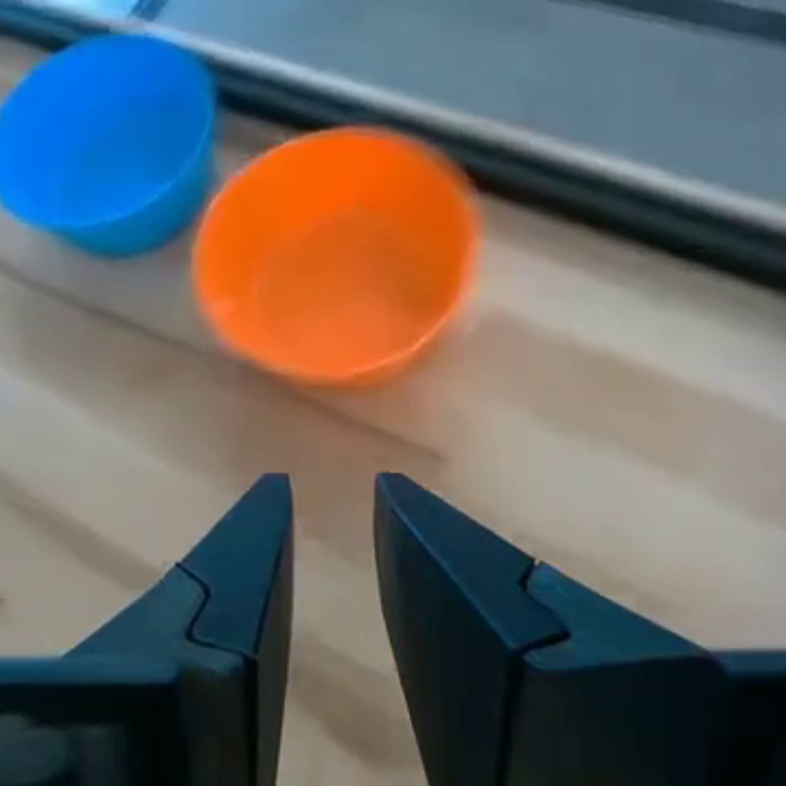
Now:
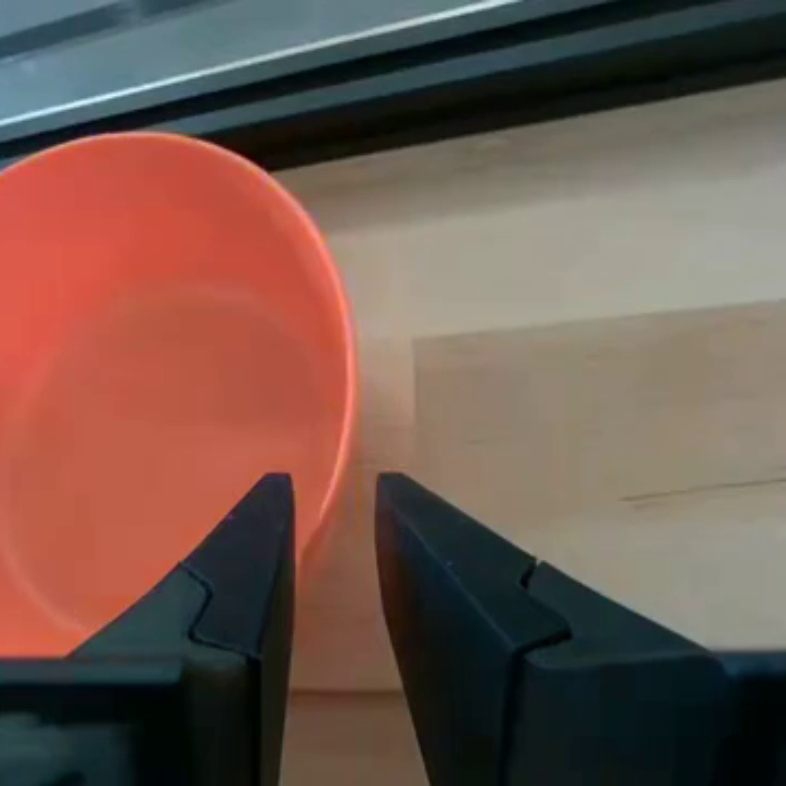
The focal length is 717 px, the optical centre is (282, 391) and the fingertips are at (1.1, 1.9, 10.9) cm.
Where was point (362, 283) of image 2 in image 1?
[479, 267]
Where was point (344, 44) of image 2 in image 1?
[534, 151]
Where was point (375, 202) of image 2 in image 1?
[505, 232]
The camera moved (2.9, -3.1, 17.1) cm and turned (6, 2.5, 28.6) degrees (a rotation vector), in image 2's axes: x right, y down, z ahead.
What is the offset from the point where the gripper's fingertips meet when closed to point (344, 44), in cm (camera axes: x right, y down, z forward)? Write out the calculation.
In image 1: (534, 151)
Lens distortion: small
Without the rotation = (534, 151) rotated by (-6, -2.5, -28.6) degrees = (372, 153)
Shift in y = 153 - 44 = 109 px
Pixels from centre = 153 - 391 = -238 px
Depth = (focal length * move down - pixels from centre * move ahead) / shift = (717 * (-3.1) - (-238) * 17.1) / 109 = (-2222.7 - (-4069.8)) / 109 = 1847.1 / 109 = 16.9 cm
Right of the camera = (x - centre x) * depth / focal length = (344 - 282) * 16.9 / 717 = 1.5 cm
Down from the camera = (y - centre y) * depth / focal length = (44 - 391) * 16.9 / 717 = -8.2 cm
Offset = (right, down, depth) - fingertips = (1.5, -8.2, 16.9) - (1.1, 1.9, 10.9) = (0.4, -10.1, 6.0) cm
Between the fingers? no
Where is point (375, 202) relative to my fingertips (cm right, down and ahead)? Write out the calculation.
In image 1: (505, 232)
Lens distortion: small
Without the rotation = (505, 232) rotated by (-6, -2.5, -28.6) degrees = (386, 231)
Shift in y = 231 - 202 = 29 px
Pixels from centre = 231 - 391 = -160 px
Depth = (focal length * move down - pixels from centre * move ahead) / shift = (717 * (-3.1) - (-160) * 17.1) / 29 = (-2222.7 - (-2736)) / 29 = 513.3 / 29 = 17.7 cm
Right of the camera = (x - centre x) * depth / focal length = (375 - 282) * 17.7 / 717 = 2.3 cm
Down from the camera = (y - centre y) * depth / focal length = (202 - 391) * 17.7 / 717 = -4.7 cm
Offset = (right, down, depth) - fingertips = (2.3, -4.7, 17.7) - (1.1, 1.9, 10.9) = (1.2, -6.6, 6.8) cm
Between the fingers? no
